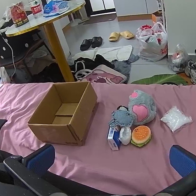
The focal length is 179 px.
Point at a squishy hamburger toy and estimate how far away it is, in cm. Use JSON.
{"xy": [141, 134], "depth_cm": 46.0}
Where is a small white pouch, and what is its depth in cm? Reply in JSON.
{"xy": [125, 134], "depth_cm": 46.4}
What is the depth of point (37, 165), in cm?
10.2
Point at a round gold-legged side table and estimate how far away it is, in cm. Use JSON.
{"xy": [48, 21], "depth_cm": 80.6}
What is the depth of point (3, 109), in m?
0.74
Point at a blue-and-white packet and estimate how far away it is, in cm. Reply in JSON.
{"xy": [113, 137], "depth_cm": 44.7}
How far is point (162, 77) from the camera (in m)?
1.38
